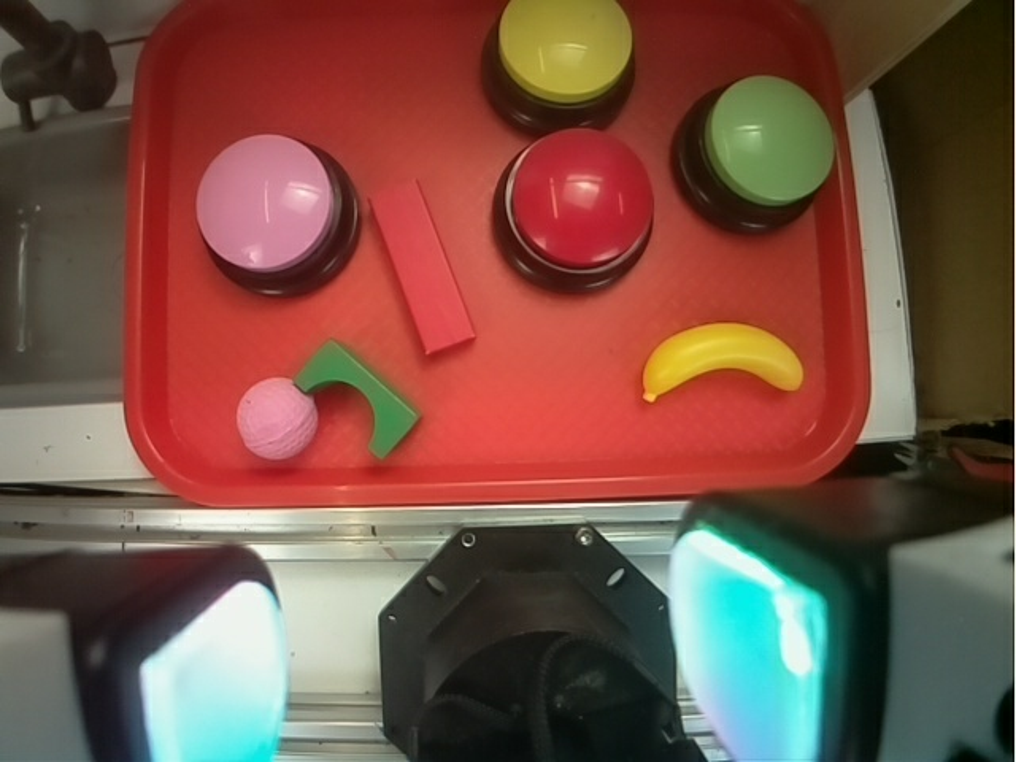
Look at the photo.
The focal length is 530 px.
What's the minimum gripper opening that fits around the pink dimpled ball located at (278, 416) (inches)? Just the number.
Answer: 1.5
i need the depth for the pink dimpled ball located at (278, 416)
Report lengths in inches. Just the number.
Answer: 9.9
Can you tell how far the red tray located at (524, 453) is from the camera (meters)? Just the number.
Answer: 0.285
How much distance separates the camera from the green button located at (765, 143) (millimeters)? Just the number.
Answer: 264
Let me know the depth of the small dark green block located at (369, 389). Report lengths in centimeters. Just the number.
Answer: 25.8
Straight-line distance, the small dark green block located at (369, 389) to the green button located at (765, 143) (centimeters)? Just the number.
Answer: 24.2
